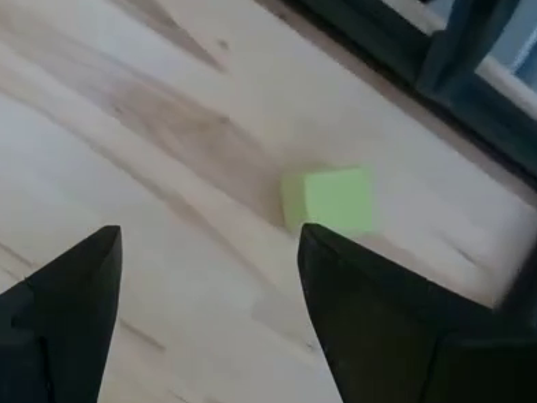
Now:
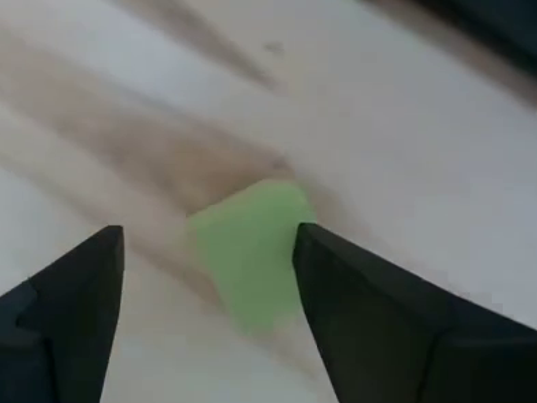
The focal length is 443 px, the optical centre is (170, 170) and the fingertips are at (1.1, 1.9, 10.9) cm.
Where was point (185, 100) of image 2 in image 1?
[165, 76]
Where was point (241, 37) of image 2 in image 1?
[201, 35]
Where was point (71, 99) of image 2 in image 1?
[89, 71]
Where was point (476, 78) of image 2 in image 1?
[351, 76]
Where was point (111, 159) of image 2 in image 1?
[114, 110]
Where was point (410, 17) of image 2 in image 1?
[308, 32]
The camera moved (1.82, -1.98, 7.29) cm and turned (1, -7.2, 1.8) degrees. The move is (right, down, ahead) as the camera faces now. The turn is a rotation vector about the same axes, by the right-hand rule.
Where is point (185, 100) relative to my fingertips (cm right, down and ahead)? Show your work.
In image 1: (165, 76)
Lens distortion: small
With the camera's turn undone = (165, 76) rotated by (-1, 7.2, -1.8) degrees = (218, 83)
Shift in x = 218 - 185 = 33 px
Pixels from centre = 218 - 170 = 48 px
Depth = (focal length · move right - pixels from centre · move ahead) / shift = (443 · 1.82 - 48 · 7.29) / 33 = (806.26 - 349.92) / 33 = 456.34 / 33 = 13.8 cm
Right of the camera = (x - centre x) · depth / focal length = (185 - 170) · 13.8 / 443 = 0.5 cm
Down from the camera = (y - centre y) · depth / focal length = (100 - 170) · 13.8 / 443 = -2.2 cm
Offset = (right, down, depth) - fingertips = (0.5, -2.2, 13.8) - (1.1, 1.9, 10.9) = (-0.6, -4.1, 2.9) cm
Between the fingers? no
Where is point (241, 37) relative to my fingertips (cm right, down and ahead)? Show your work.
In image 1: (201, 35)
Lens distortion: small, but there's too little parallax to triangulate reliably
Depth by eye ≈ 13.7 cm
Right of the camera = (x - centre x) · depth / focal length = (241 - 170) · 13.7 / 443 = 2.2 cm
Down from the camera = (y - centre y) · depth / focal length = (37 - 170) · 13.7 / 443 = -4.1 cm
Offset = (right, down, depth) - fingertips = (2.2, -4.1, 13.7) - (1.1, 1.9, 10.9) = (1.1, -6.0, 2.8) cm
Between the fingers? no
